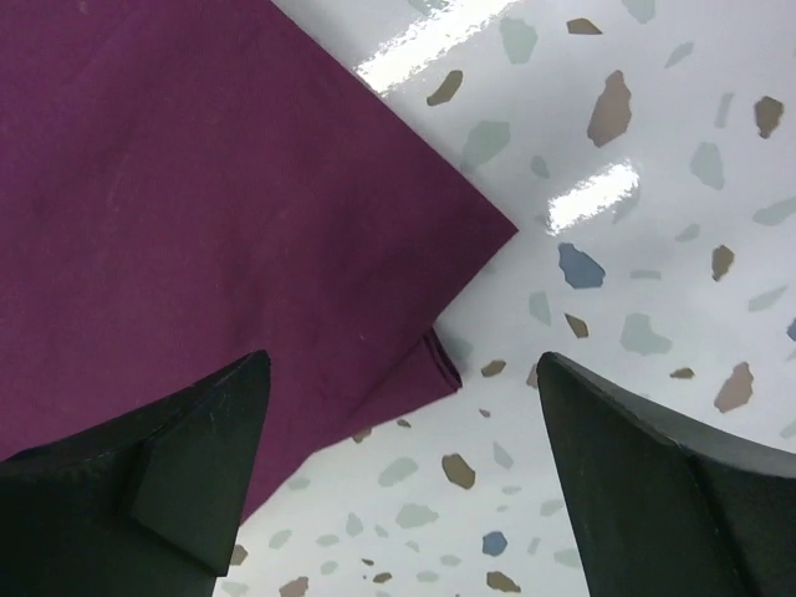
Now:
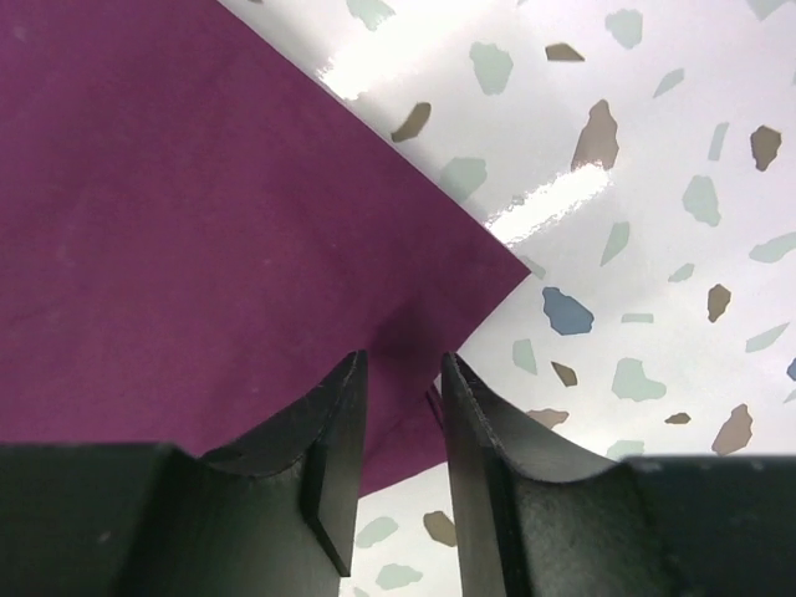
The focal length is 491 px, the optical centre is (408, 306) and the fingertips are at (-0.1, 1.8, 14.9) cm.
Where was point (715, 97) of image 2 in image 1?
[722, 69]
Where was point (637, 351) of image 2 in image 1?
[645, 306]
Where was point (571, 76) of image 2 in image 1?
[590, 48]
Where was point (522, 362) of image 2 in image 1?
[538, 313]
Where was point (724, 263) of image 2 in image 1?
[728, 224]
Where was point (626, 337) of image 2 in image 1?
[634, 293]
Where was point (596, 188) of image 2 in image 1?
[610, 152]
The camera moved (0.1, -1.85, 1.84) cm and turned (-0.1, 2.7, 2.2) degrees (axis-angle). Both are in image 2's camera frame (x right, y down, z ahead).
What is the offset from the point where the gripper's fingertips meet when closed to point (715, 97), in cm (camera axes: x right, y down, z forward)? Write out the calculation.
Same point in image 1: (722, 69)
Lens distortion: small
Without the rotation = (722, 69) rotated by (0.1, -2.7, -2.2) degrees = (682, 63)
Parallax in y = 63 − 97 = -34 px
Pixels from centre = 63 − 306 = -243 px
Depth = (focal length × move down − pixels from centre × move ahead) ÷ parallax = (491 × (-1.85) − (-243) × 1.84) ÷ (-34) = (-908.35 − (-447.12)) ÷ (-34) = -461.23 ÷ (-34) = 13.6 cm
Right of the camera ≈ 8.7 cm
Down from the camera ≈ -5.9 cm
From the fingertips = (right, down, depth) − fingertips = (8.7, -5.9, 13.6) − (-0.1, 1.8, 14.9) = (8.8, -7.7, -1.3) cm
Between the fingers? no
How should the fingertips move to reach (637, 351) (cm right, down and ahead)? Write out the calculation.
Same point in image 1: (645, 306)
Lens distortion: small
Without the rotation = (645, 306) rotated by (0.1, -2.7, -2.2) degrees = (617, 297)
Parallax in y = 297 − 351 = -54 px
Pixels from centre = 297 − 306 = -9 px
Depth = (focal length × move down − pixels from centre × move ahead) ÷ parallax = (491 × (-1.85) − (-9) × 1.84) ÷ (-54) = (-908.35 − (-16.56)) ÷ (-54) = -891.79 ÷ (-54) = 16.5 cm
Right of the camera = (x − centre x) × depth ÷ focal length = (637 − 408) × 16.5 ÷ 491 = 7.7 cm
Down from the camera = (y − centre y) × depth ÷ focal length = (351 − 306) × 16.5 ÷ 491 = 1.5 cm
From the fingertips = (right, down, depth) − fingertips = (7.7, 1.5, 16.5) − (-0.1, 1.8, 14.9) = (7.8, -0.3, 1.6) cm
Between the fingers? no
